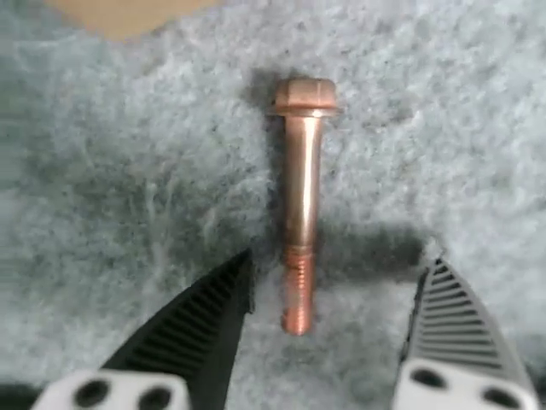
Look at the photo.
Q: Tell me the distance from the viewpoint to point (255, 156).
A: It's roughly 10.9 centimetres from the lens.
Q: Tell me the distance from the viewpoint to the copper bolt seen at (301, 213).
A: It's roughly 10.4 centimetres from the lens.
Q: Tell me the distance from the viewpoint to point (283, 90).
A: It's roughly 9.6 centimetres from the lens.
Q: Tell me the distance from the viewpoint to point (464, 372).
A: It's roughly 7.5 centimetres from the lens.
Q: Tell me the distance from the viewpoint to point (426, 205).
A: It's roughly 11.2 centimetres from the lens.
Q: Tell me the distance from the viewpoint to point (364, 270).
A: It's roughly 11.5 centimetres from the lens.
